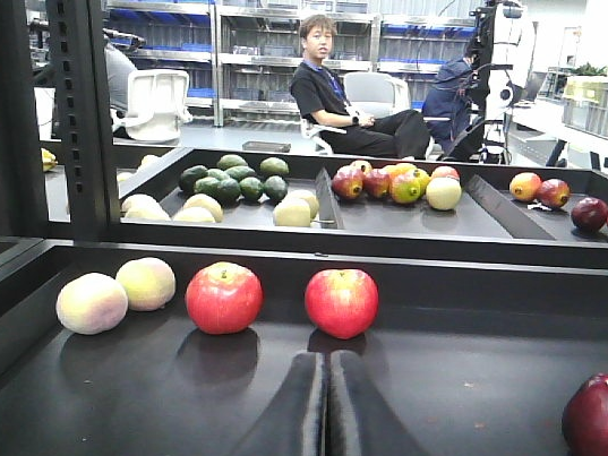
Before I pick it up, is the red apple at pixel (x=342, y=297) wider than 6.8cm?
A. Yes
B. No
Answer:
A
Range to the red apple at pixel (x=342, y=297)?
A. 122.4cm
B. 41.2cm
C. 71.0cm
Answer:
C
